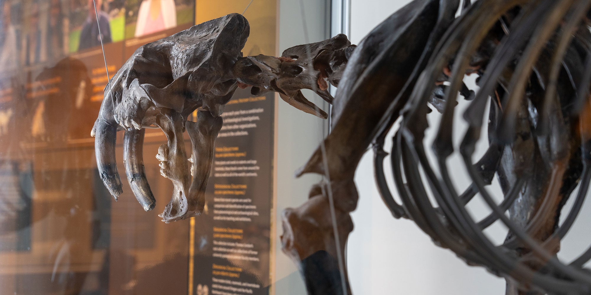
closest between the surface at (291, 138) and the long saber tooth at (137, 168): the long saber tooth at (137, 168)
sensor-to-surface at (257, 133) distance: 1.5 metres
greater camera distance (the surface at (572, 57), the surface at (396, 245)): the surface at (396, 245)
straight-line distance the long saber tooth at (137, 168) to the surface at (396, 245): 0.7 metres
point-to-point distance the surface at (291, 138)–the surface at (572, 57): 0.8 metres
